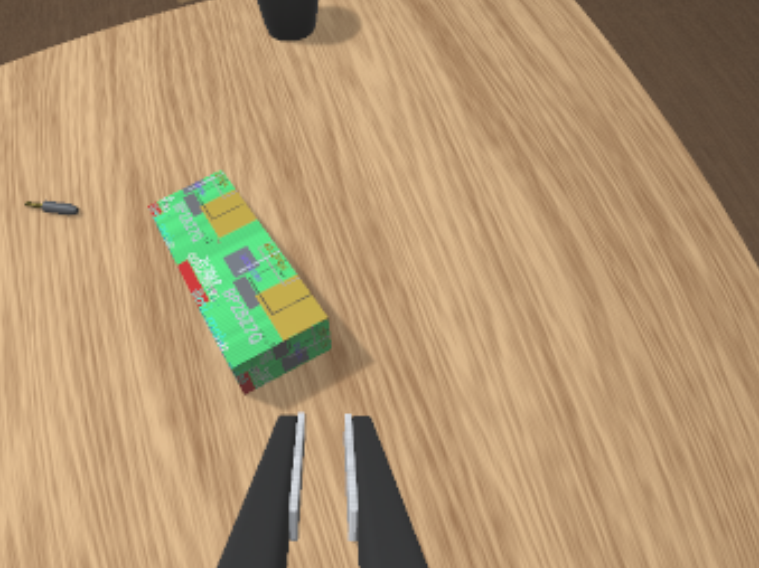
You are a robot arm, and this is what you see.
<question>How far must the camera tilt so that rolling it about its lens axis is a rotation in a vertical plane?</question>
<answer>around 61 deg</answer>
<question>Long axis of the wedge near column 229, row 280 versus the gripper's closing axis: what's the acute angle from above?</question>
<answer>around 60 deg</answer>
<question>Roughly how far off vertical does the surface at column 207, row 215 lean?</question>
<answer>around 75 deg</answer>
